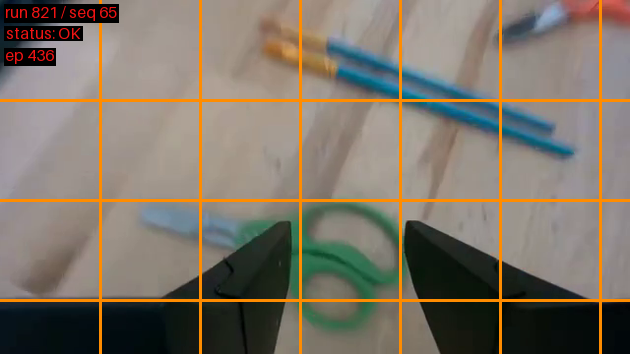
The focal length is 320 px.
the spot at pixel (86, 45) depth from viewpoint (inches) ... 6.6
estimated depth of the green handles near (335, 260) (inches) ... 5.6
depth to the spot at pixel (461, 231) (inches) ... 5.8
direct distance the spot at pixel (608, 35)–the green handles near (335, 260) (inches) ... 8.1
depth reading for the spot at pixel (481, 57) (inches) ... 6.9
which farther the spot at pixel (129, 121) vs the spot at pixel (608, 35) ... spot at pixel (608, 35)
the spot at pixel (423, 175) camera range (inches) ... 6.1
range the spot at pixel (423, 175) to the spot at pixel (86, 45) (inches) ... 7.4
